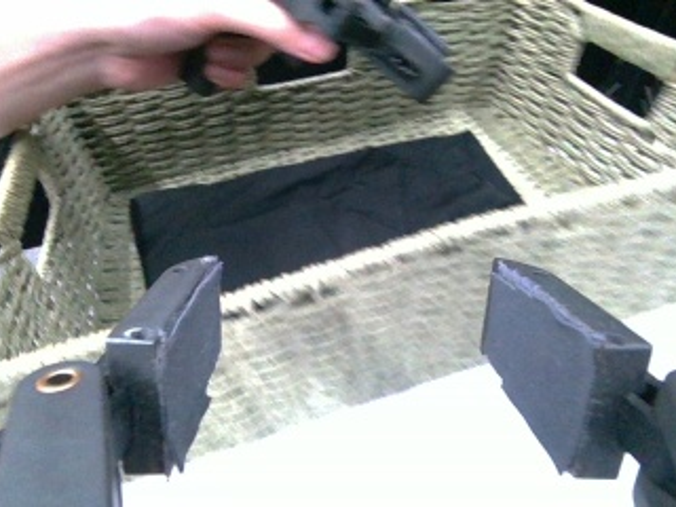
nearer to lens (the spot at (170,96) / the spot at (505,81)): The spot at (170,96).
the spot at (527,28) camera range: 38.7 cm.
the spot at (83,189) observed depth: 33.3 cm.
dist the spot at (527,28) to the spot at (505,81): 4.9 cm.
